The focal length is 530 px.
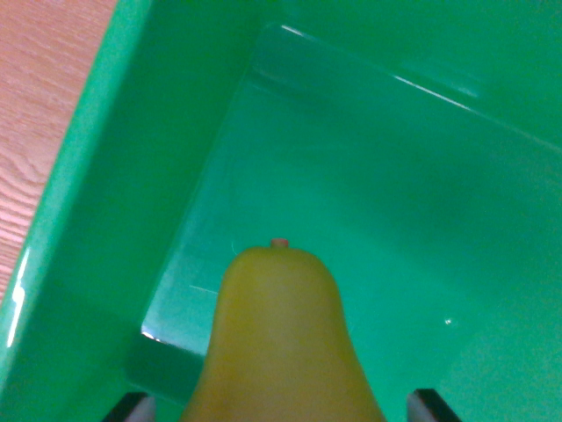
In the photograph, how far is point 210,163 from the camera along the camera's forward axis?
31.2 cm

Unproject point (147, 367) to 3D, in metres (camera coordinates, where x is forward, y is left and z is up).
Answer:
(0.326, 0.083, -0.091)

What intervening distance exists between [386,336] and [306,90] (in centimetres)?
15.3

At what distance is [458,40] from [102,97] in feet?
0.52

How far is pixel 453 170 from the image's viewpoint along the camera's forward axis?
1.022 ft

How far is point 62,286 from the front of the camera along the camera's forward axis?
21.1 cm

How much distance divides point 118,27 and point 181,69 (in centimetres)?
4.7

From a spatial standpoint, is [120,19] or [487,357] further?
[487,357]

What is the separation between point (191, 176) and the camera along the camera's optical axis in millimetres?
300

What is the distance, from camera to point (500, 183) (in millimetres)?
312

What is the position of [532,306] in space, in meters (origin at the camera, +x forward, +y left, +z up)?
(0.321, -0.147, -0.053)

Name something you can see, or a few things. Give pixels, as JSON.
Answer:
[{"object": "small reddish stem stub", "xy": [278, 243]}]

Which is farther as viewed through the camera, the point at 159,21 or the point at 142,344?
the point at 142,344

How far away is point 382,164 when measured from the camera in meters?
0.31

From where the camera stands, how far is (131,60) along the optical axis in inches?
7.30

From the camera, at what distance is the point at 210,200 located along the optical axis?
0.32 metres

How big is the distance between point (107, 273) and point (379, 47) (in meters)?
0.18
